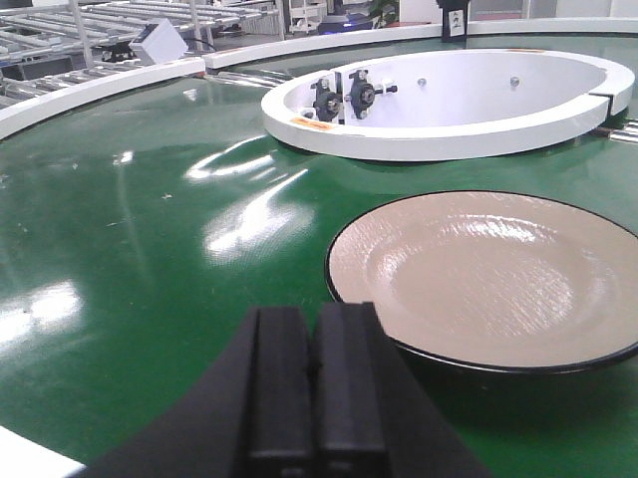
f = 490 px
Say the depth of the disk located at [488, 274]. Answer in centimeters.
35.6 cm.

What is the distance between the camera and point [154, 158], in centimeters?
74.1 cm.

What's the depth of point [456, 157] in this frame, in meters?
0.601 m.

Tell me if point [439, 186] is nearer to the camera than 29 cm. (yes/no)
No.

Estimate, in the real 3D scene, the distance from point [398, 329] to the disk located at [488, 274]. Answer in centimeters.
9.3 cm.

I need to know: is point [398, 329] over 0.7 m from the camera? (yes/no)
No.

